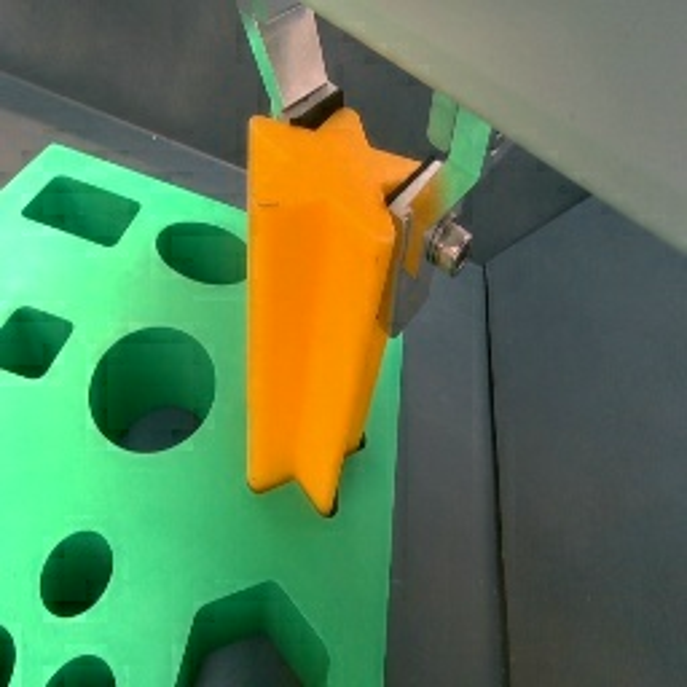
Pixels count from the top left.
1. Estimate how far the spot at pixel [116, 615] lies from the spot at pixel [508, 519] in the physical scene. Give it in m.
0.197 m.
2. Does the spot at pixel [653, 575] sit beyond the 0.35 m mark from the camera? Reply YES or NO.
NO.
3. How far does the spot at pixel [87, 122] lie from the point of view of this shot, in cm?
36.0 cm.
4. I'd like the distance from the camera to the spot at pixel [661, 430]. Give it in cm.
20.9 cm.
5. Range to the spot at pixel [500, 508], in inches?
9.6 in.
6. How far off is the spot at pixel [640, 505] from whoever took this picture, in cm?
19.8 cm.
